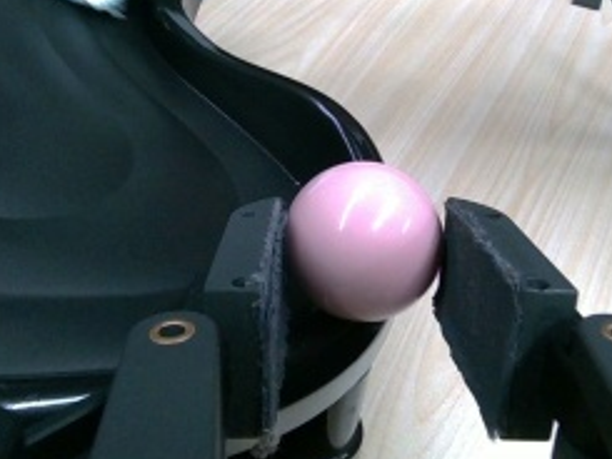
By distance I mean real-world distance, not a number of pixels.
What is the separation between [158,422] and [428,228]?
0.197 feet

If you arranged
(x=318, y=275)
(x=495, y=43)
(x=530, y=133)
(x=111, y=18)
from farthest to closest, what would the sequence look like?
(x=495, y=43) > (x=530, y=133) > (x=111, y=18) > (x=318, y=275)

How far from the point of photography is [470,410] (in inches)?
8.67

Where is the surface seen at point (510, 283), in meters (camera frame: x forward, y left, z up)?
(0.075, -0.029, -0.007)

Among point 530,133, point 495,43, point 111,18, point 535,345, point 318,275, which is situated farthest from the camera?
point 495,43

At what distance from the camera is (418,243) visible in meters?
0.095

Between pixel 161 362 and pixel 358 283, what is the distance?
0.128 feet

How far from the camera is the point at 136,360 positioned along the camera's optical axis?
0.064 metres

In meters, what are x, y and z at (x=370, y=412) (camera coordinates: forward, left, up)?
(0.219, -0.026, -0.073)

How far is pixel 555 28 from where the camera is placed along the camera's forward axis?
1.289 feet

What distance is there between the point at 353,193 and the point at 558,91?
30.8 centimetres

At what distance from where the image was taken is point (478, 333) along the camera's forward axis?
86 millimetres

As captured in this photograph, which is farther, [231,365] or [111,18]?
[111,18]

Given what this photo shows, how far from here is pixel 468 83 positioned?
1.149 ft

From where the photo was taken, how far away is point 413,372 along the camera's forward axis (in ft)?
0.753

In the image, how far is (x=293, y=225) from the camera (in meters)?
0.100

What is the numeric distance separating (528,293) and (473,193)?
0.230 m

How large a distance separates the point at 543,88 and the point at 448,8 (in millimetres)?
106

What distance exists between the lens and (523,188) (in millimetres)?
296

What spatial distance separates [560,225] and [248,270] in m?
0.247

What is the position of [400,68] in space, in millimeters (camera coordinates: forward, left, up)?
(358, -64, 108)

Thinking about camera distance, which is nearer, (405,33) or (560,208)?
(560,208)

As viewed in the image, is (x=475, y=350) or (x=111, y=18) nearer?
(x=475, y=350)
